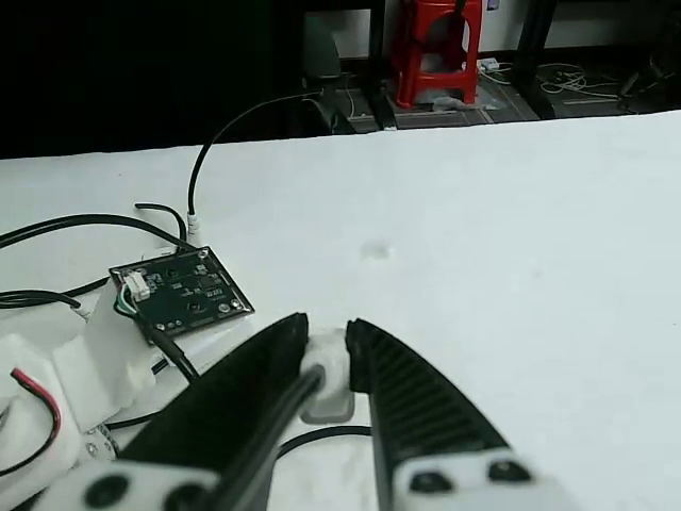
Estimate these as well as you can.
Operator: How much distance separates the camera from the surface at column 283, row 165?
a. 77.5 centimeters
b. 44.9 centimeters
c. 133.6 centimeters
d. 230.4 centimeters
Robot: b
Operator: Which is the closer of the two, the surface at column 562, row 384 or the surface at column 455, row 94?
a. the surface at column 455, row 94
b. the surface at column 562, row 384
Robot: b
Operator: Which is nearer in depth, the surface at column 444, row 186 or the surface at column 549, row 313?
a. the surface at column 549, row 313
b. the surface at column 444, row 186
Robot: a
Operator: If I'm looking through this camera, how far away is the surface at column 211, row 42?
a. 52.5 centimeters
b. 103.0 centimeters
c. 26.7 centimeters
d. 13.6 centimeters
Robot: a
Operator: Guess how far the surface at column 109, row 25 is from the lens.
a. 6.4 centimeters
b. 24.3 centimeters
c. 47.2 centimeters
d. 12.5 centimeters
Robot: c
